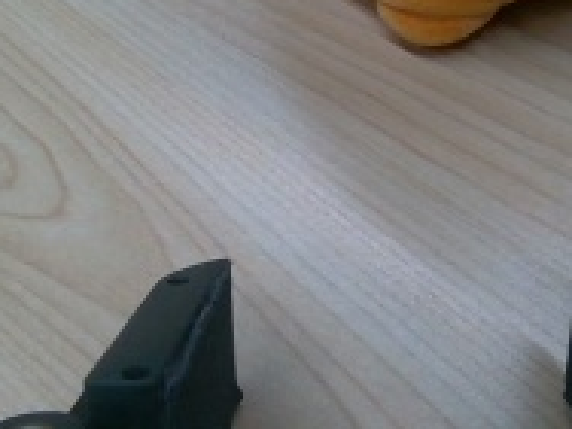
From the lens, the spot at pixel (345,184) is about 133 millimeters away.
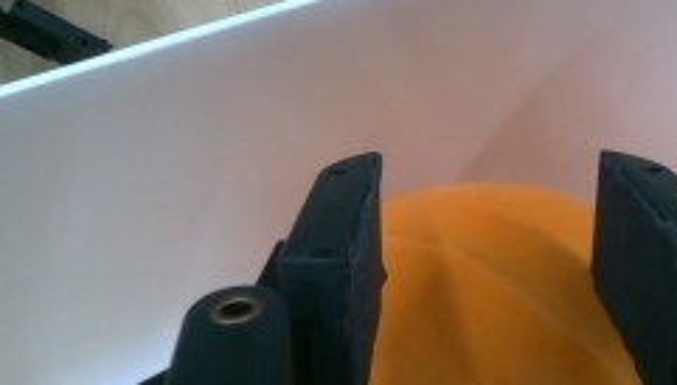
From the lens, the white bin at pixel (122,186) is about 154 millimeters away.
